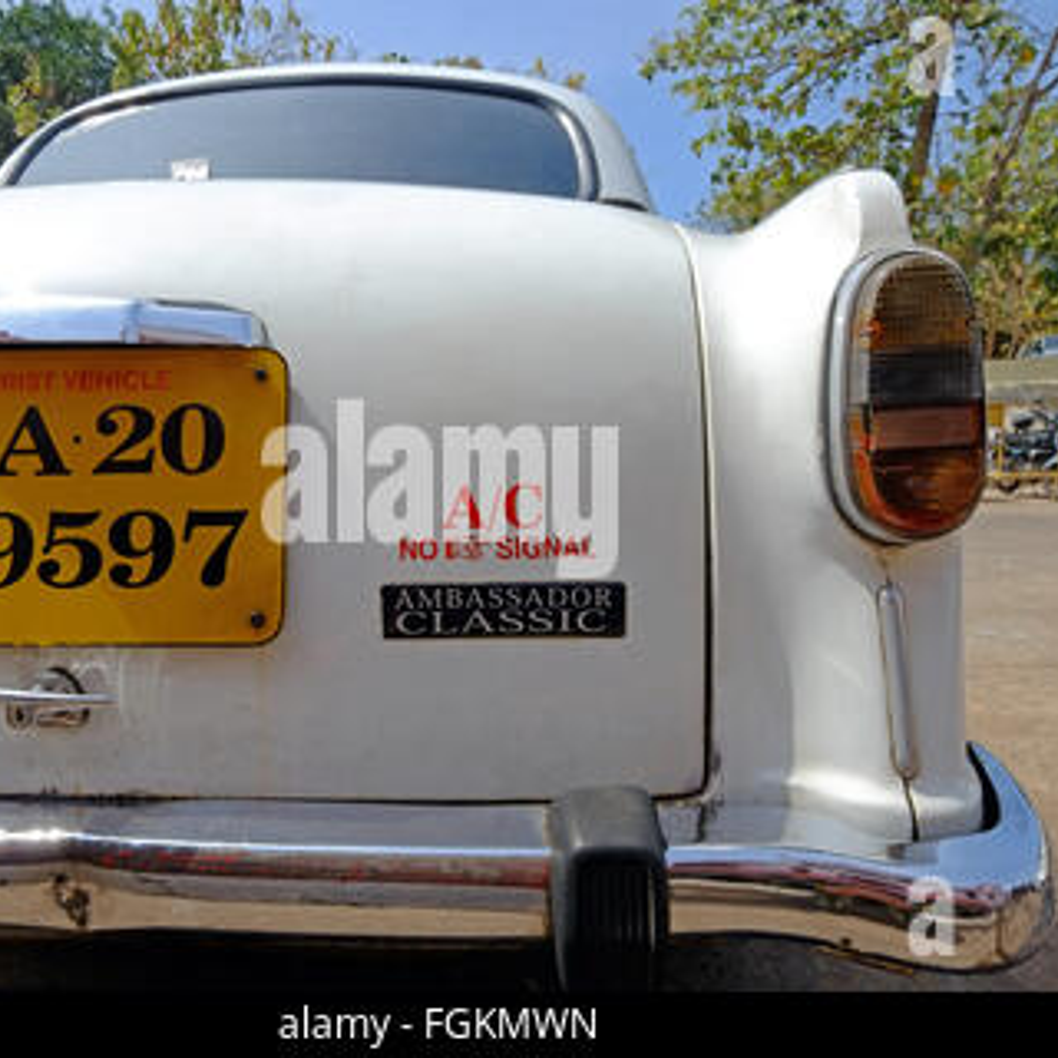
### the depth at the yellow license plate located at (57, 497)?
Somewhere near 90.7 cm.

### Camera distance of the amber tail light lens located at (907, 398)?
Around 88.6 cm.

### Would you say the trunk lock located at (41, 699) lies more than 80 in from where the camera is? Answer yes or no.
No.

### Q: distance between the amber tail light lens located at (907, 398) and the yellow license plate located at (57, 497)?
Roughly 63.0 cm in a straight line.

